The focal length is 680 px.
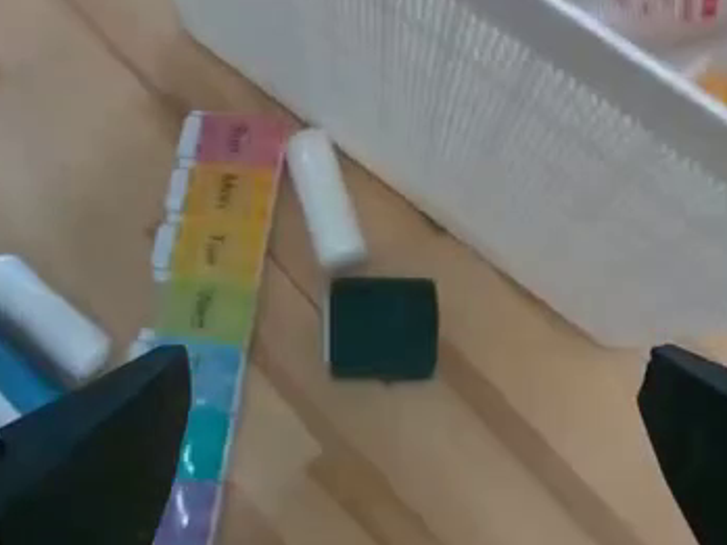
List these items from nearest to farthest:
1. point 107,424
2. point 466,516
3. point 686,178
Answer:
point 107,424
point 686,178
point 466,516

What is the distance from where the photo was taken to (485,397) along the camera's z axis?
358 millimetres

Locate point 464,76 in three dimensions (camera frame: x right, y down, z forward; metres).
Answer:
(0.035, -0.067, 0.232)

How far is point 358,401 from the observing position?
355mm

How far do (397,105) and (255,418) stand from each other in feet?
0.57

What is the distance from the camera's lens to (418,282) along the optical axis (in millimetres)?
342

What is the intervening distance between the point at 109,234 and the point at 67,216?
2.7 cm

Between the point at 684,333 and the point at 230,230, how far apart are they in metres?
0.22

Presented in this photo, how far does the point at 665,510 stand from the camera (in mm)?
343

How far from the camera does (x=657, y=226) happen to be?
22.9 centimetres

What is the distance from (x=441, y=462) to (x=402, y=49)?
8.14 inches

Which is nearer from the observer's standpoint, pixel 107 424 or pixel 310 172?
pixel 107 424

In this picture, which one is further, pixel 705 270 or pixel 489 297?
pixel 489 297

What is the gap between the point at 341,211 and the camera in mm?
367

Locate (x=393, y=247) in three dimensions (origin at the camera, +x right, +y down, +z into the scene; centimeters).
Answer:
(1.7, -1.4, 38.2)

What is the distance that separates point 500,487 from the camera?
34.5 centimetres

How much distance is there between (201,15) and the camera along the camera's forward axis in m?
0.36

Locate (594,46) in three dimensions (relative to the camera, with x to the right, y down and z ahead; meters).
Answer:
(0.059, -0.058, 0.174)

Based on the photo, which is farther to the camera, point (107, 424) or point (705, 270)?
point (705, 270)

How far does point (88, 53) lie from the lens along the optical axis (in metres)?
0.41

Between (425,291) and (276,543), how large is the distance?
0.14m

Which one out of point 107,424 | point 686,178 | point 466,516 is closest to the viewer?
point 107,424

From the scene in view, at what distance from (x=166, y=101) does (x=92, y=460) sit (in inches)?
14.24
